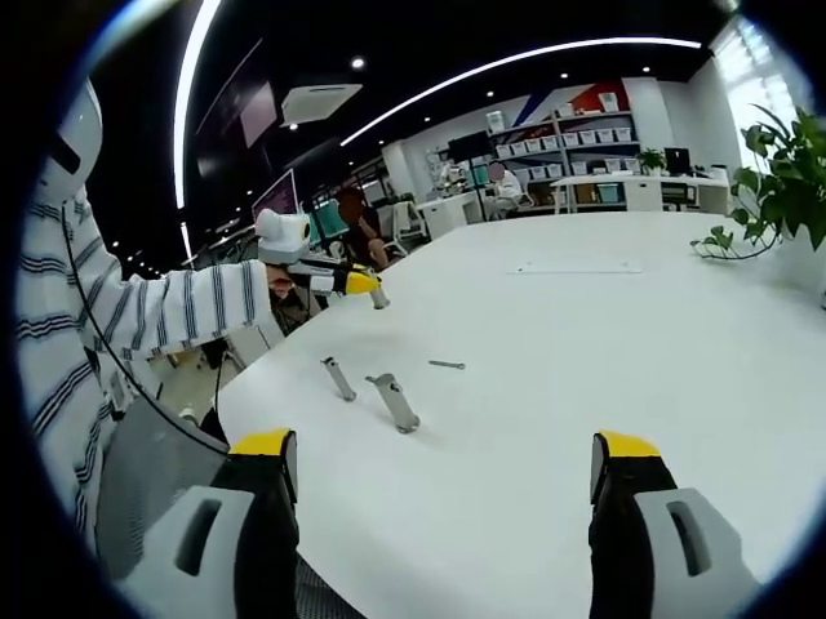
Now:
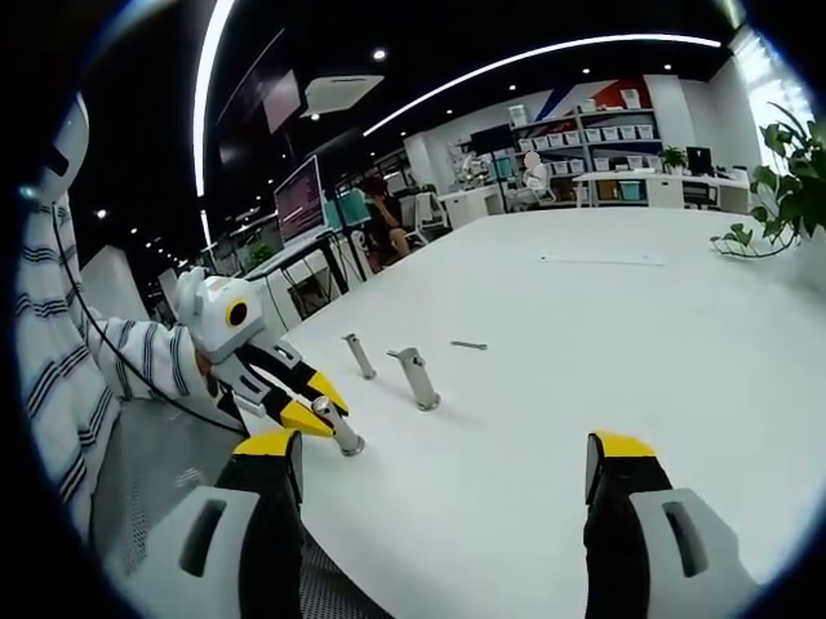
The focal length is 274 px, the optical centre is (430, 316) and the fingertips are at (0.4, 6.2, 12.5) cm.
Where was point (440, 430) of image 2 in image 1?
[421, 452]
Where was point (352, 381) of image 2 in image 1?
[332, 403]
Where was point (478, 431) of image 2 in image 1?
[459, 452]
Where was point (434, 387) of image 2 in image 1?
[413, 410]
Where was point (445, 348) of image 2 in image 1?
[424, 368]
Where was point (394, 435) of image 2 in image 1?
[374, 459]
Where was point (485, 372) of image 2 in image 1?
[465, 391]
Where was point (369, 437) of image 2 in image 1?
[350, 462]
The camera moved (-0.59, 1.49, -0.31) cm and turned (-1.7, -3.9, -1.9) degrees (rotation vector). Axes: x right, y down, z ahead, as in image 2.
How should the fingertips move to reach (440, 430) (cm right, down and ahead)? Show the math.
Same point in image 1: (421, 452)
Lens distortion: too large to triangulate
Estimated depth ≈ 23.5 cm
Right of the camera ≈ 0.9 cm
Down from the camera ≈ 10.4 cm
Offset = (right, down, depth) - fingertips = (0.9, 10.4, 23.5) - (0.4, 6.2, 12.5) = (0.5, 4.2, 11.0) cm
Between the fingers? no
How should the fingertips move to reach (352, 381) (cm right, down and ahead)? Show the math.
Same point in image 1: (332, 403)
Lens distortion: small
Without the rotation = (332, 403) rotated by (1.7, 3.9, 1.9) degrees = (351, 389)
Parallax in y = 389 - 381 = 8 px, too small to triangulate
Estimated depth ≈ 34.8 cm
Right of the camera ≈ -10.4 cm
Down from the camera ≈ 8.7 cm
Offset = (right, down, depth) - fingertips = (-10.4, 8.7, 34.8) - (0.4, 6.2, 12.5) = (-10.8, 2.5, 22.3) cm
Between the fingers? no
